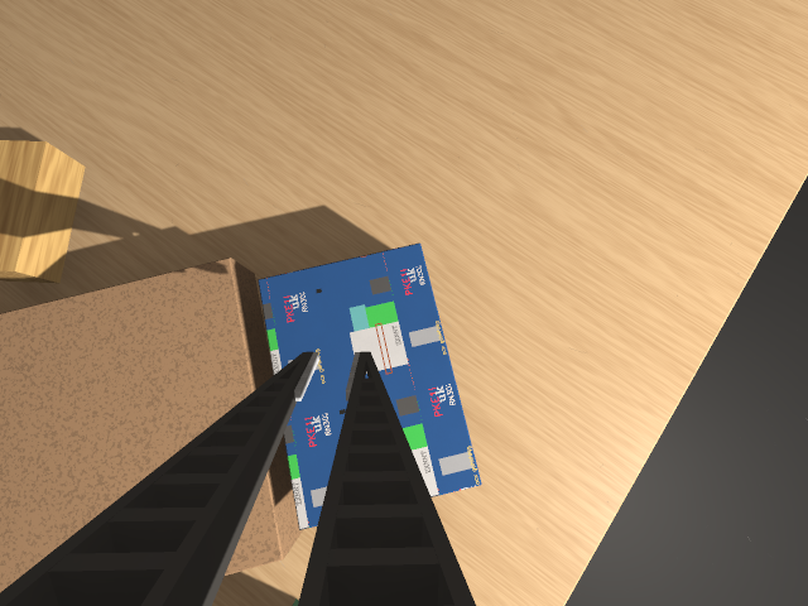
Comparing distances from the fingertips to the box at (128, 404) and to the box at (402, 349), the shorter one belongs to the box at (402, 349).
Comparing distances from the fingertips to the block at (35, 210) and to the surface at (591, 39), the shorter one belongs to the block at (35, 210).
Comparing distances from the fingertips to the surface at (571, 95) and to the surface at (134, 243), the shorter one belongs to the surface at (134, 243).
